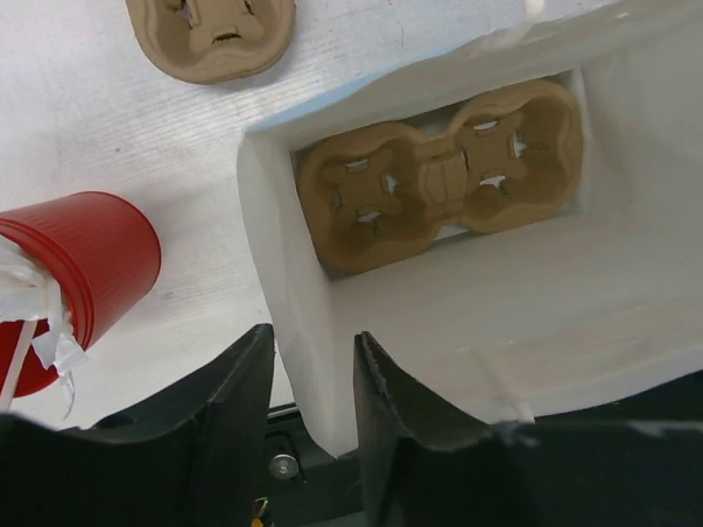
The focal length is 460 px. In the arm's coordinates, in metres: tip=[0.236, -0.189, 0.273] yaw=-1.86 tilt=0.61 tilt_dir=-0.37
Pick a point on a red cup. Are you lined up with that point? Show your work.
Red cup: at (90, 238)
Spot straight below the gripper: (310, 233)
Offset right in the image ≈ -0.144 m
Offset up in the image ≈ 0.004 m
Image right, in the arm's axes = (cos(yaw), sin(yaw)) = (cos(-1.86), sin(-1.86)) = (-0.285, -0.958)
Image up, in the arm's axes = (-sin(yaw), cos(yaw)) = (0.958, -0.285)
Move = offset right × image right + offset up × image up = -0.144 × (-0.285, -0.958) + 0.004 × (0.958, -0.285) = (0.045, 0.137) m
Target = tip + move = (0.236, -0.189) + (0.045, 0.137) = (0.281, -0.052) m
Distance to move = √(0.045² + 0.137²) = 0.144 m
Lined up (within 0.02 m)? 0.144 ≥ 0.02, so no
